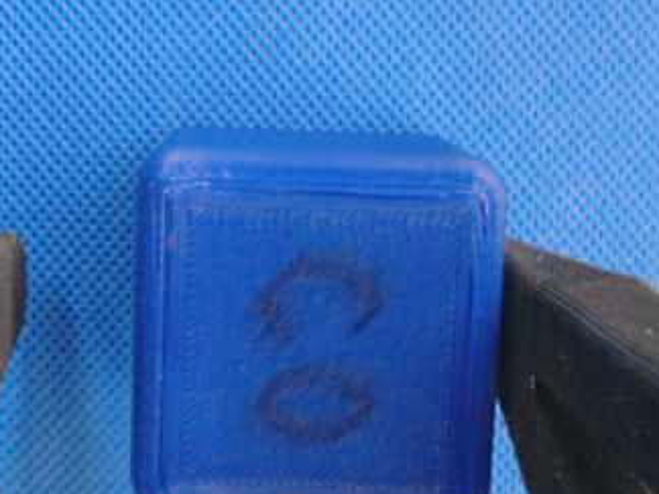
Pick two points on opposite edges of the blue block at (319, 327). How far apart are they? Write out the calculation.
True span ~ 4.0 cm
Endpoints: (134, 320), (496, 334)
Span in pixels = sqrt((496 - 134)**2 + (334 - 320)**2) = 362 px
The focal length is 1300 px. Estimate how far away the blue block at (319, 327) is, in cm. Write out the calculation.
Depth = focal length * true span / span in pixels = 1300 * 4.0 / 362 = 14.4 cm
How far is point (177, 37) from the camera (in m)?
0.177
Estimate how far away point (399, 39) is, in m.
0.177
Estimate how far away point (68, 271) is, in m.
0.182
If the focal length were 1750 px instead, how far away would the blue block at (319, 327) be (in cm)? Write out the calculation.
Depth = focal length * true span / span in pixels = 1750 * 4.0 / 362 = 19.3 cm
